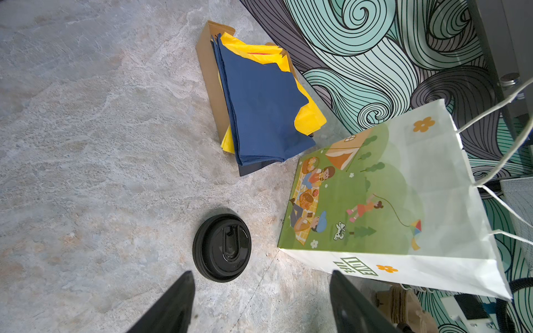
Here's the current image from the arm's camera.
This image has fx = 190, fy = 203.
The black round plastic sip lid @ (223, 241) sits 26 cm from the camera.
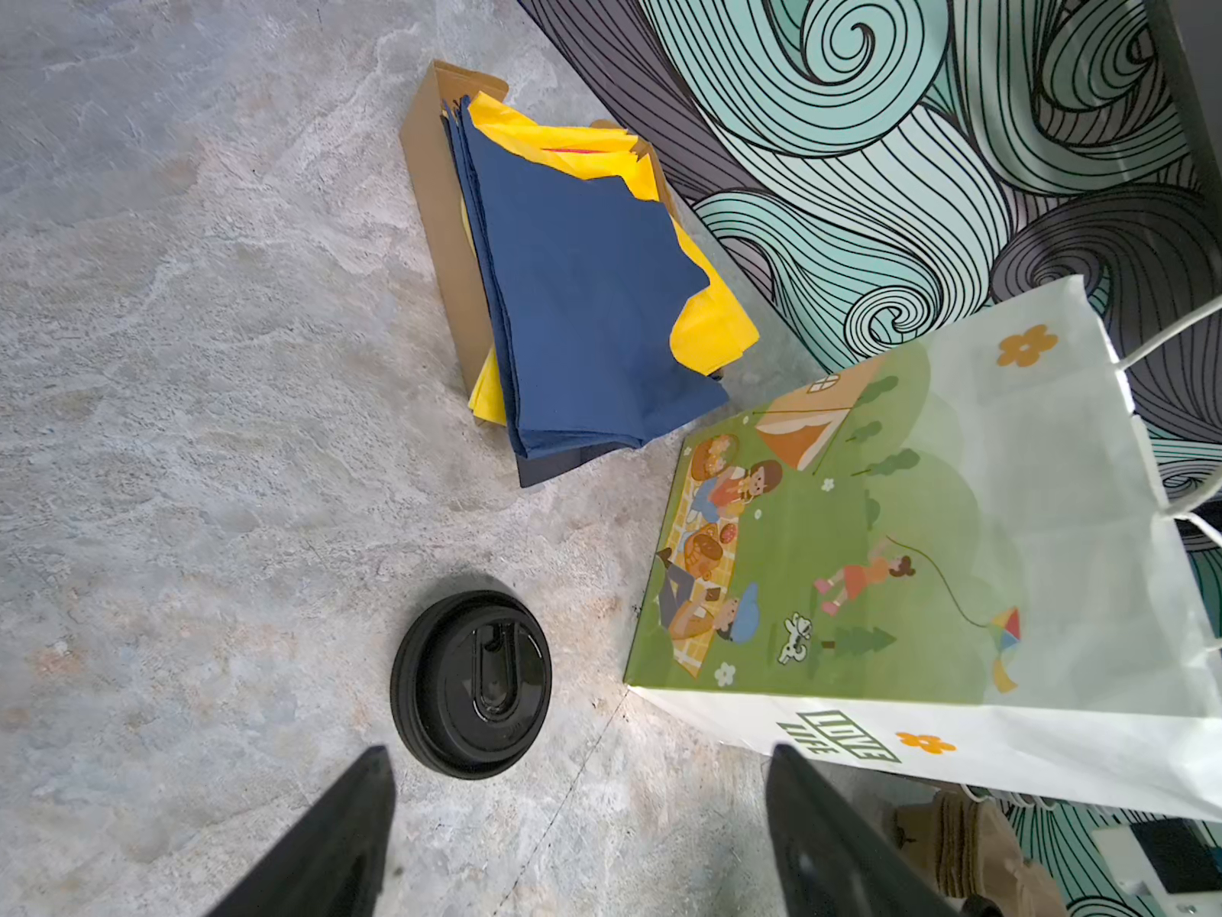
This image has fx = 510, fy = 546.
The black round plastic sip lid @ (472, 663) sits 26 cm from the camera.
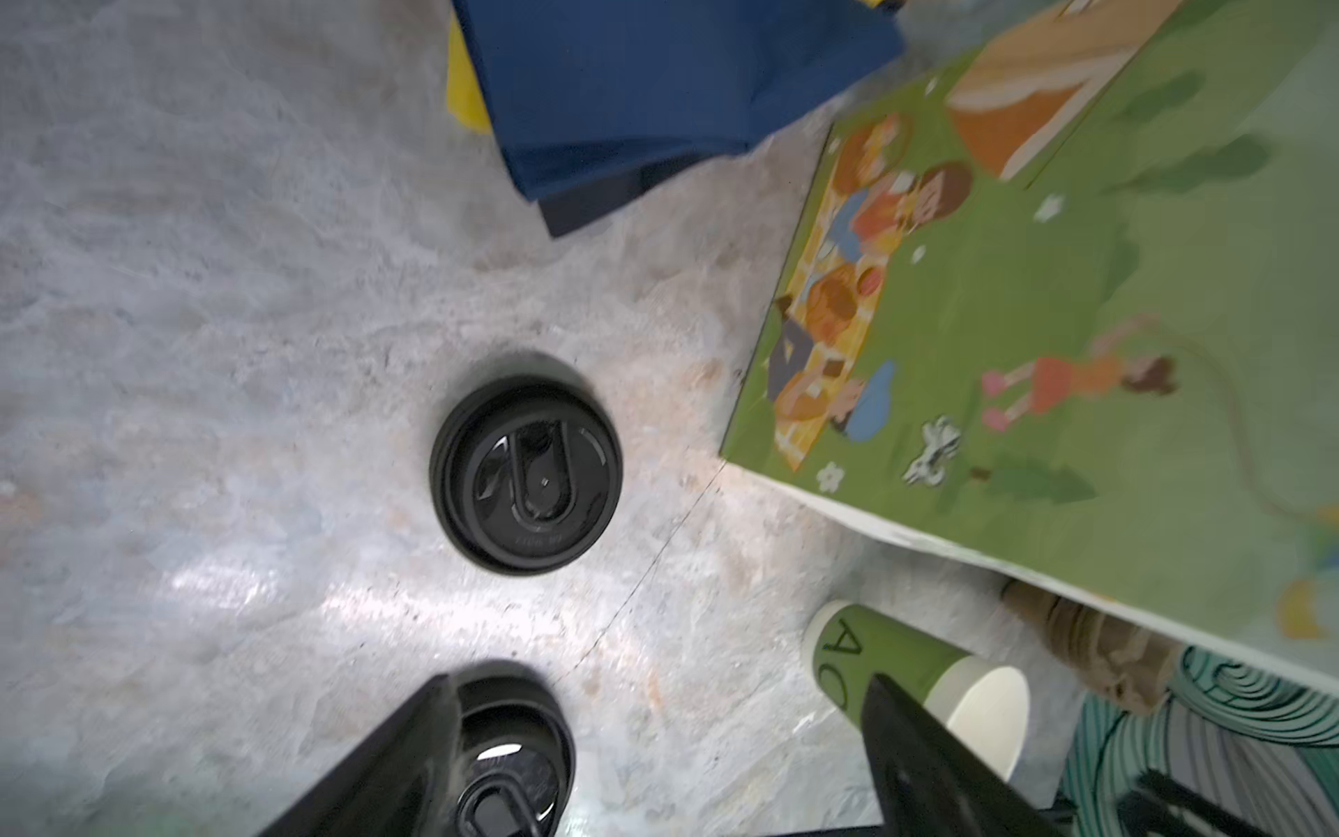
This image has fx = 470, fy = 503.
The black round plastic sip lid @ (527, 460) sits 21 cm from the camera.
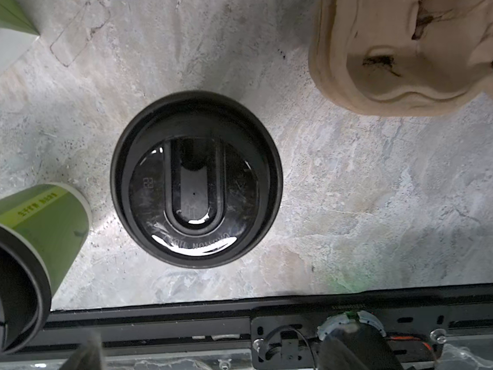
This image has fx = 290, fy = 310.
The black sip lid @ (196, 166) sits 13 cm from the camera.
